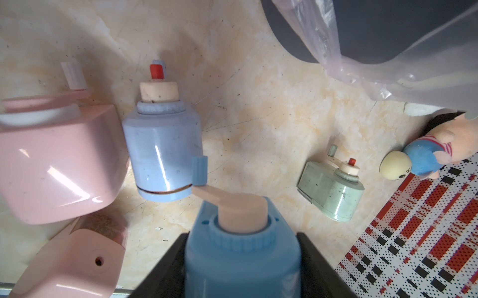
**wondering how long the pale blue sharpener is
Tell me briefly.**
Best guess, 8.4 cm.

